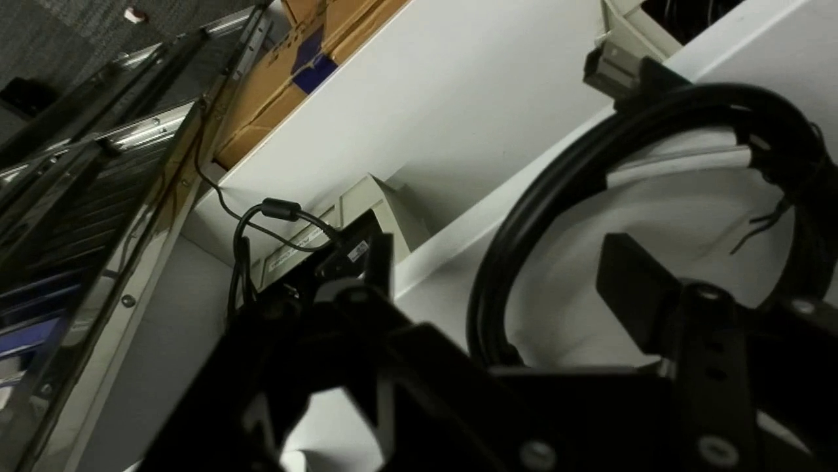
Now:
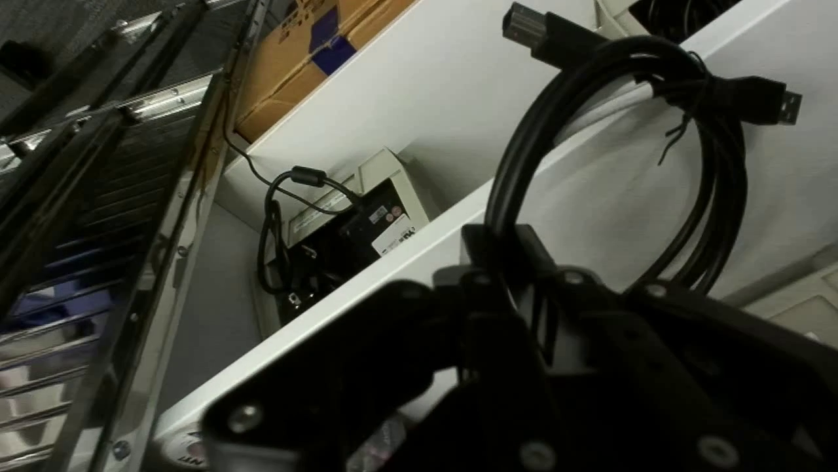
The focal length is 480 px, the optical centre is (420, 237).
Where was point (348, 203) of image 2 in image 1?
[326, 239]
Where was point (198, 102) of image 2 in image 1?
[176, 131]
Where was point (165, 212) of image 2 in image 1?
[110, 256]
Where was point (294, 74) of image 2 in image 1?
[275, 97]
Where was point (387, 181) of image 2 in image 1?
[369, 212]
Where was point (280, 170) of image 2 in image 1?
[252, 202]
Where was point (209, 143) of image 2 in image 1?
[180, 175]
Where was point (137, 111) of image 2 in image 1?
[118, 143]
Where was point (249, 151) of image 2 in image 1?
[220, 182]
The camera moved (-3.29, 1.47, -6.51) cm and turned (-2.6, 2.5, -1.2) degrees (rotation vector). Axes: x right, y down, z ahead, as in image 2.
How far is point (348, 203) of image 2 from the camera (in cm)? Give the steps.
Match in image 1: (326, 239)
Lens distortion: small
Corrected for the turn = (326, 239) rotated by (2.6, -2.5, 1.2) degrees = (304, 215)
Disparity in x = 304 - 348 = -44 px
Pixels from centre = 304 - 420 = -116 px
Depth = (focal length * move right - pixels from centre * move ahead) / disparity = (480 * (-3.29) - (-116) * (-6.51)) / (-44) = (-1579.2 - 755.16) / (-44) = -2334.36 / (-44) = 53.1 cm
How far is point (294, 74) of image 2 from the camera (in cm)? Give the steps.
Match in image 1: (275, 97)
Lens distortion: small
Corrected for the turn = (275, 97) rotated by (2.6, -2.5, 1.2) degrees = (253, 67)
Disparity in x = 253 - 294 = -41 px
Pixels from centre = 253 - 420 = -167 px
Depth = (focal length * move right - pixels from centre * move ahead) / disparity = (480 * (-3.29) - (-167) * (-6.51)) / (-41) = (-1579.2 - 1087.17) / (-41) = -2666.37 / (-41) = 65.0 cm
